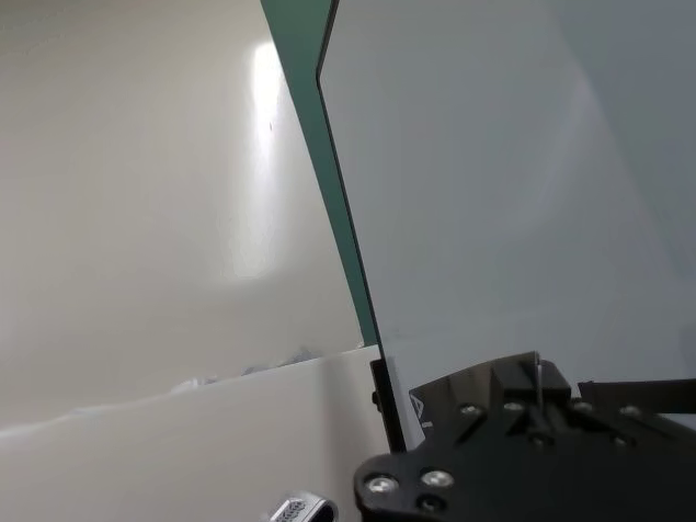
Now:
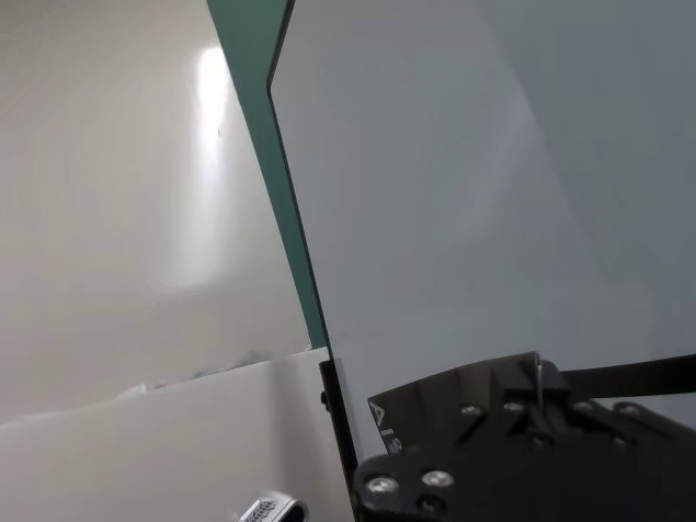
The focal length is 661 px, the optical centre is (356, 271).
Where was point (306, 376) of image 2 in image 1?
[357, 374]
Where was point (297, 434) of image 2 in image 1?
[348, 433]
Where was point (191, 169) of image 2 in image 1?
[243, 165]
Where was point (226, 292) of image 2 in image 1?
[278, 288]
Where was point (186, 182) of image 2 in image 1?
[239, 178]
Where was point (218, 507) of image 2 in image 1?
[269, 505]
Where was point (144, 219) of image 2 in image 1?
[197, 216]
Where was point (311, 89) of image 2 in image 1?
[360, 77]
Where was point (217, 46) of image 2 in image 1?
[269, 41]
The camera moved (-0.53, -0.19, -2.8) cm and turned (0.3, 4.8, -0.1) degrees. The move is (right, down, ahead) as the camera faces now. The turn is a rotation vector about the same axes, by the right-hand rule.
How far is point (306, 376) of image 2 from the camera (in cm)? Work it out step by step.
Match in image 1: (357, 374)
Lens distortion: small
With the camera's turn undone = (357, 374) rotated by (-0.3, -4.8, 0.1) degrees = (301, 378)
Disparity in x = 301 - 306 = -5 px, too small to triangulate
Depth: about 110.2 cm
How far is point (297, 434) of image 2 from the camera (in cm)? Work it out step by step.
Match in image 1: (348, 433)
Lens distortion: small
With the camera's turn undone = (348, 433) rotated by (-0.3, -4.8, 0.1) degrees = (292, 437)
Disparity in x = 292 - 297 = -5 px, too small to triangulate
Depth: about 106.8 cm
